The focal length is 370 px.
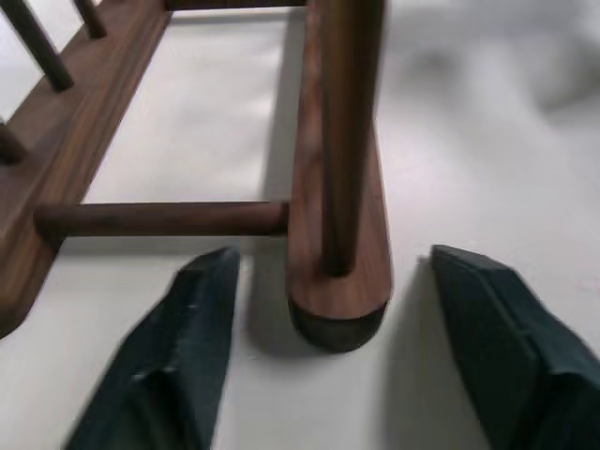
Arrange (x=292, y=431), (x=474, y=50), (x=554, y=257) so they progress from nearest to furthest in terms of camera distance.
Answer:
(x=292, y=431) < (x=554, y=257) < (x=474, y=50)

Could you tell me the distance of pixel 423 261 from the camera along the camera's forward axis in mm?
102

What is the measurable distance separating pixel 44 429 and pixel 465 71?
0.607 feet

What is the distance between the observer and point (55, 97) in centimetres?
13.7

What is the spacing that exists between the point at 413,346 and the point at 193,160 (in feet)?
0.30

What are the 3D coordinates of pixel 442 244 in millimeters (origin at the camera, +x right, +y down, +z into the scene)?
(40, 5, 105)

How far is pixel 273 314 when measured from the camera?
0.10 meters

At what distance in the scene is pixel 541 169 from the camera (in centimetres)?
12.2

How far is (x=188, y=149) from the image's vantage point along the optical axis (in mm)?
134

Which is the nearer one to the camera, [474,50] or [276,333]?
[276,333]

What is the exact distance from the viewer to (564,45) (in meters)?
0.17

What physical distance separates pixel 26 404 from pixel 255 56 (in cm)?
15.5

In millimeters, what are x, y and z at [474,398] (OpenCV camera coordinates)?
(37, 37, 79)

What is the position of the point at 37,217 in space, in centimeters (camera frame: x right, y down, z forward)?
(-7.8, -0.3, 10.8)

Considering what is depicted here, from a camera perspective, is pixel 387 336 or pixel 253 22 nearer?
pixel 387 336

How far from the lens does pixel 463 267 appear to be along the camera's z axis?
84mm

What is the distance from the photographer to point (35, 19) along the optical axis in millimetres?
116

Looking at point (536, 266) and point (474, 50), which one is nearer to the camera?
point (536, 266)

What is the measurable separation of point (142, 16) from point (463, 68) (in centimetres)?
15.2

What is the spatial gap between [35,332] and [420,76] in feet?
0.53

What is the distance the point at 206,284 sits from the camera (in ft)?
0.26

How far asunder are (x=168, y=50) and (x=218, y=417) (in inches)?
6.67

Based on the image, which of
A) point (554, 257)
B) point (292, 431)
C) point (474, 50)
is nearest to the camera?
point (292, 431)
